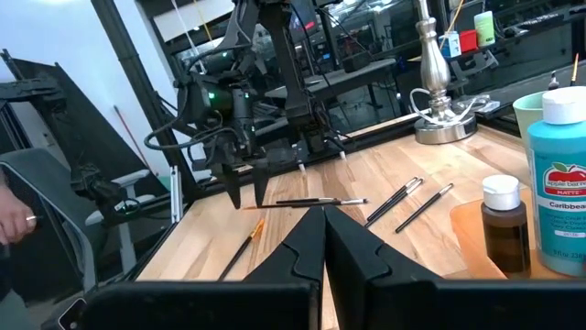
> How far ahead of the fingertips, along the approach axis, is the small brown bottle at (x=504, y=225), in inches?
4.8 in
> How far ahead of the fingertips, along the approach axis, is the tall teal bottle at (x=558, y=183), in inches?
4.7 in
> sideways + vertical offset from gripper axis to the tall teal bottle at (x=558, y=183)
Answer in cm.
19.6 cm right and 4.1 cm down
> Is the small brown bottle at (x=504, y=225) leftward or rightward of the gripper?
right
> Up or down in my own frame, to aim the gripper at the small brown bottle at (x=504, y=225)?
down
